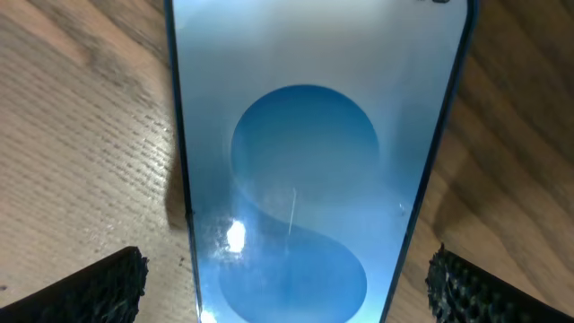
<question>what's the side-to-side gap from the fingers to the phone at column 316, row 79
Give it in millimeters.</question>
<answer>8 mm to the right</answer>
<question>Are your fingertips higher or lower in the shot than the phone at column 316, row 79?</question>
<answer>lower</answer>
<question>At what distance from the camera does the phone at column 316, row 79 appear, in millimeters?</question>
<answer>80 mm</answer>
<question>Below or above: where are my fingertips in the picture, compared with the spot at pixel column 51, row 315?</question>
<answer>above</answer>
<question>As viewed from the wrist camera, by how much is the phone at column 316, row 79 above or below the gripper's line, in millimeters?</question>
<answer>57 mm up</answer>
